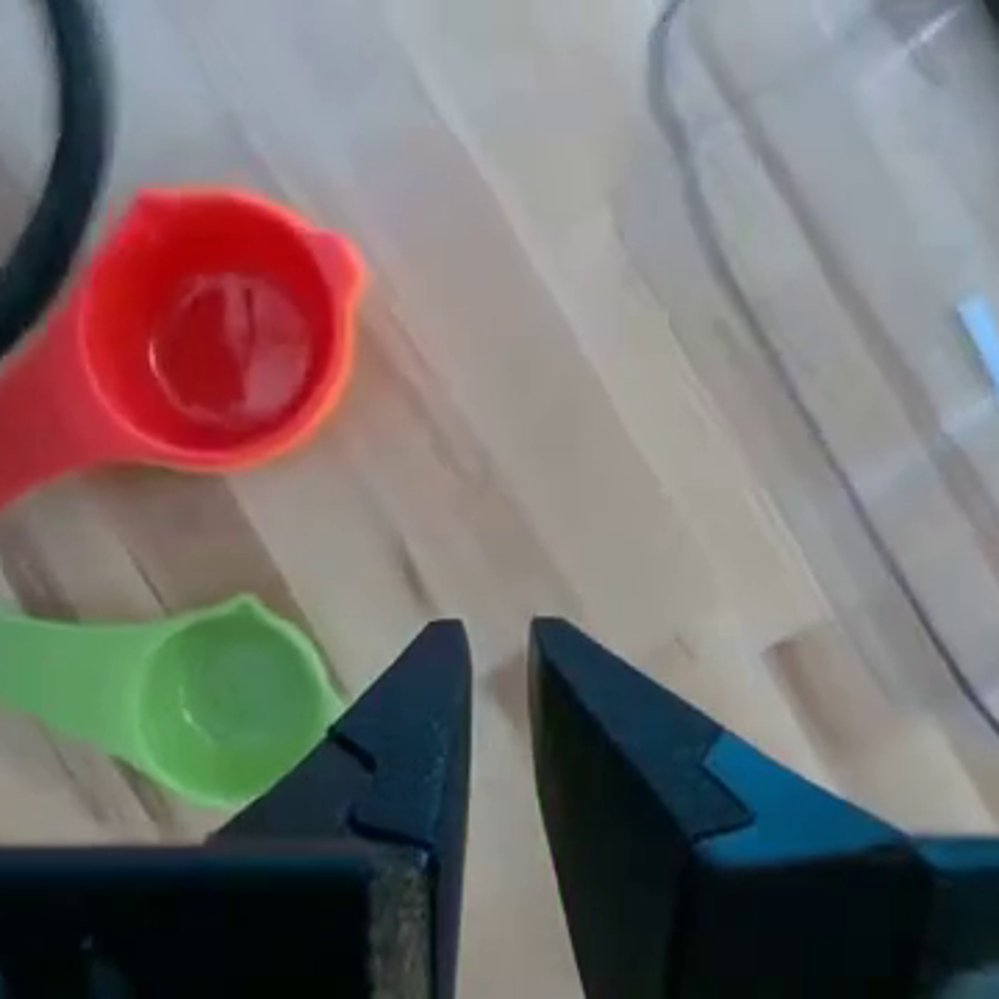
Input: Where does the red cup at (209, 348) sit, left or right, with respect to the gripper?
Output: left
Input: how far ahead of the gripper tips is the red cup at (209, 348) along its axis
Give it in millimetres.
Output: 215
